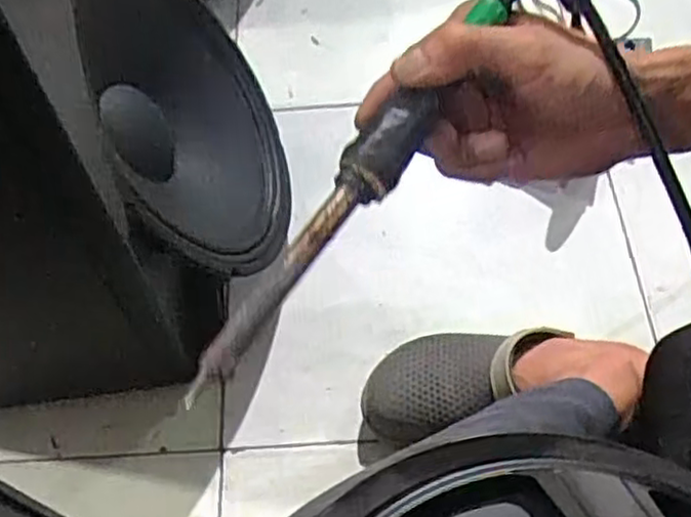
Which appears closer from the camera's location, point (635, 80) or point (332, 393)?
point (635, 80)

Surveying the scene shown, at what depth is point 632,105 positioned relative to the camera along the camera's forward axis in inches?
13.15

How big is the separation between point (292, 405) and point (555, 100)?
41.0cm

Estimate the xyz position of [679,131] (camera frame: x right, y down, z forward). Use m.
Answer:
(0.160, -0.061, 0.359)

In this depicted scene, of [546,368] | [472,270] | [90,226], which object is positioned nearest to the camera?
[90,226]

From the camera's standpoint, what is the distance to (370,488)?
1.079 ft

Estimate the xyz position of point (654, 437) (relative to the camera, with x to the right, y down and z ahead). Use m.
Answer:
(0.221, 0.129, 0.521)

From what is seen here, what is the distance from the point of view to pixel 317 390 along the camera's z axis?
66.1 cm

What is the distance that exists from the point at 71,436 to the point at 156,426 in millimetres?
74

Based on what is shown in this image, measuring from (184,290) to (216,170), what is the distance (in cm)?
13.5

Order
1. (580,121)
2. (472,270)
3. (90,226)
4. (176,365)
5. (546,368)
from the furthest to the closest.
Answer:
(472,270)
(176,365)
(546,368)
(90,226)
(580,121)

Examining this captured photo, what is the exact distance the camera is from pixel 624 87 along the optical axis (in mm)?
328

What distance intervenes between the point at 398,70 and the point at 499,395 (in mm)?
329

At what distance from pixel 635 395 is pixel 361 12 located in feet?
2.35

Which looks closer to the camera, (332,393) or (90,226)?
(90,226)

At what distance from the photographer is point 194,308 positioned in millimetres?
592

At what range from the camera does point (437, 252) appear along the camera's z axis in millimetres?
696

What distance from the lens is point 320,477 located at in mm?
621

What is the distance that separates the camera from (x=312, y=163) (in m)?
0.86

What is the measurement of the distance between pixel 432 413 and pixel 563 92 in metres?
0.34

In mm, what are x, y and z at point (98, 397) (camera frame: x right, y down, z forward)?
(-218, 123, 641)

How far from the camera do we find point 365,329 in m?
0.69

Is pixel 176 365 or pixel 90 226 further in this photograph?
pixel 176 365
